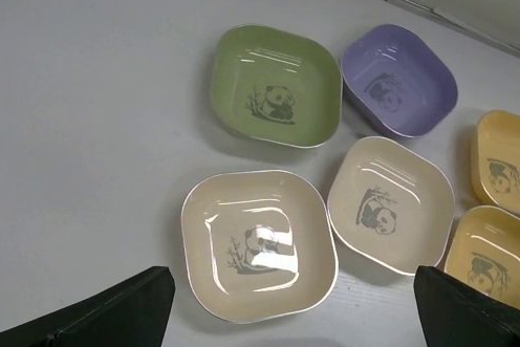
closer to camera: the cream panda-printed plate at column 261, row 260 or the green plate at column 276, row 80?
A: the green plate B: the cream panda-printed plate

B

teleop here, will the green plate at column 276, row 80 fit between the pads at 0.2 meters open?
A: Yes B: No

A

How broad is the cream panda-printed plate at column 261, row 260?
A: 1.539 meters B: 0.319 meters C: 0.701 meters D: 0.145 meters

D

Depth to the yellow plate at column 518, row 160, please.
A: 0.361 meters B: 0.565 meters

B

